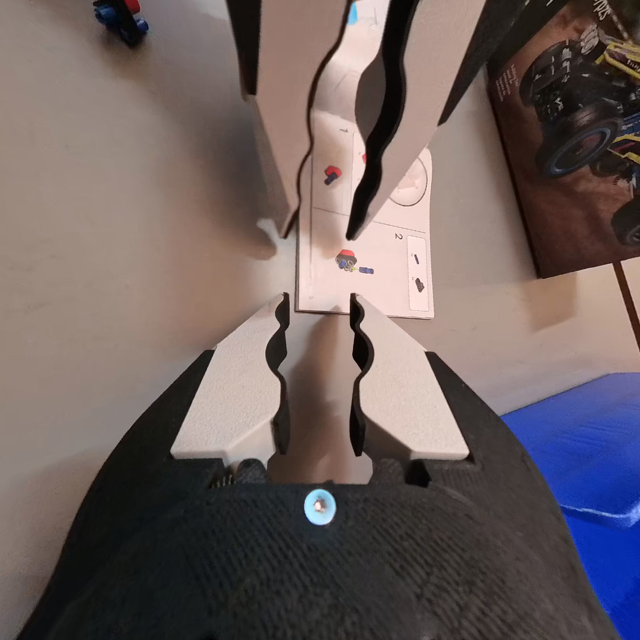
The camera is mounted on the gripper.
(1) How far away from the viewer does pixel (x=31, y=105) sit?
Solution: The camera is 12.2 centimeters from pixel (x=31, y=105).
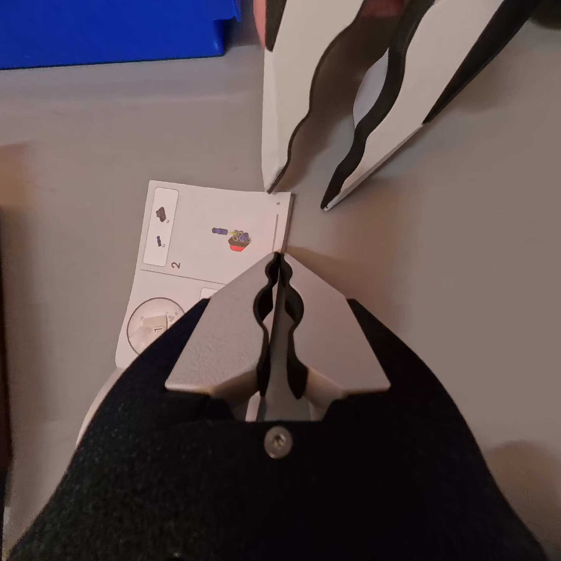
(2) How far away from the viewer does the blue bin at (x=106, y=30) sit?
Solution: The camera is 15.0 centimeters from the blue bin at (x=106, y=30).
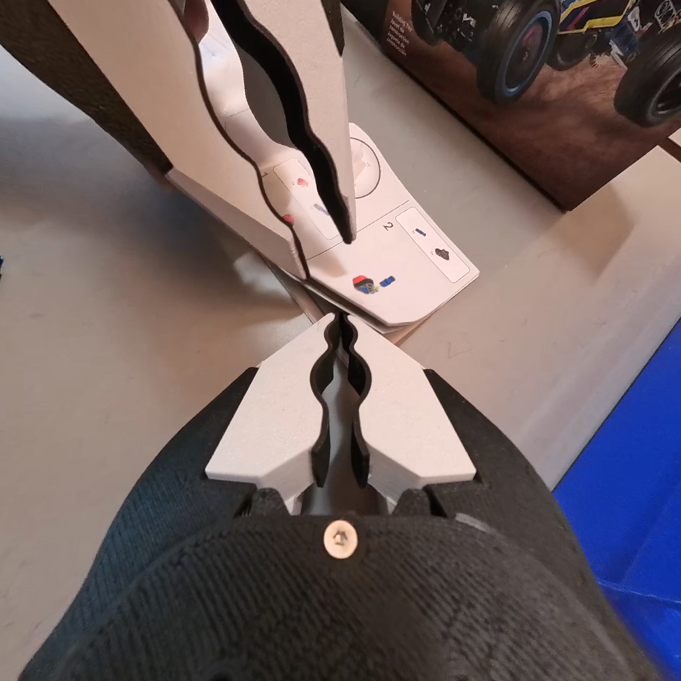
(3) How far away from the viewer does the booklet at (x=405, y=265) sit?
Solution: The camera is 17.2 centimeters from the booklet at (x=405, y=265).
